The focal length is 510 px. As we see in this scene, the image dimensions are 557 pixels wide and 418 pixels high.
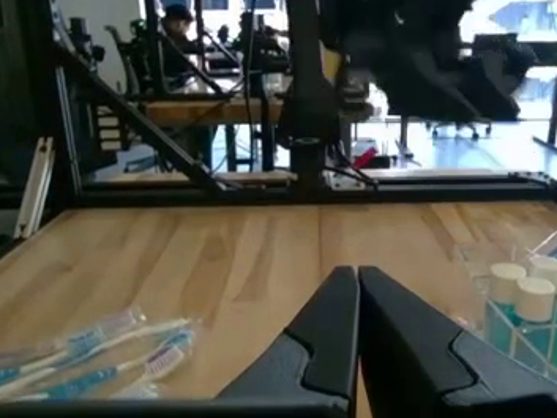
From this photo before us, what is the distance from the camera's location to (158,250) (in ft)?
2.040

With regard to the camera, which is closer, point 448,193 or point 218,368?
point 218,368

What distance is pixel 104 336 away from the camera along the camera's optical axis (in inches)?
17.48

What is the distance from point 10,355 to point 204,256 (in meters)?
0.227

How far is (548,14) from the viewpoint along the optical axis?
13.388 ft

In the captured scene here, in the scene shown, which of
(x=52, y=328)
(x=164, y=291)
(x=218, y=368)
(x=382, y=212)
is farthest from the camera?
(x=382, y=212)

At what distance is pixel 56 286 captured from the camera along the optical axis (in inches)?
21.50

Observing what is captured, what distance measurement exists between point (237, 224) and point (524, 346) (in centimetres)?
43.5

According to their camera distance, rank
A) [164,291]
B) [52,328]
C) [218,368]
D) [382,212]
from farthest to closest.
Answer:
[382,212] > [164,291] > [52,328] > [218,368]

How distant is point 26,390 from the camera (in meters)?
0.384

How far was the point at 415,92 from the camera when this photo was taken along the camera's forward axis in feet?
1.273

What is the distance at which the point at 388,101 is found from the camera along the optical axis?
402 millimetres

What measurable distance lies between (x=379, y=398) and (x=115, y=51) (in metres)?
2.487

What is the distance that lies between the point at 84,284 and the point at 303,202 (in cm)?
32.9

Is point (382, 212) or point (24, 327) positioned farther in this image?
point (382, 212)

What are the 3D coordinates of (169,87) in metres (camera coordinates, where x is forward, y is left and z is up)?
(1.980, 0.410, 0.463)

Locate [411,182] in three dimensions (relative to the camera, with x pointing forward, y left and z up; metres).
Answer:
(0.796, -0.210, 0.043)

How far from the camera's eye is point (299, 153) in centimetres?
74.8

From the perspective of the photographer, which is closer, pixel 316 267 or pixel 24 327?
pixel 24 327

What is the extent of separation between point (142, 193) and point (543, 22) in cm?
439.2

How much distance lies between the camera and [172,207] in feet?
2.518

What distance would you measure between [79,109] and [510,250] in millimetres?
626

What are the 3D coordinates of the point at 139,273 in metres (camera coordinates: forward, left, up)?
(0.565, 0.148, -0.070)
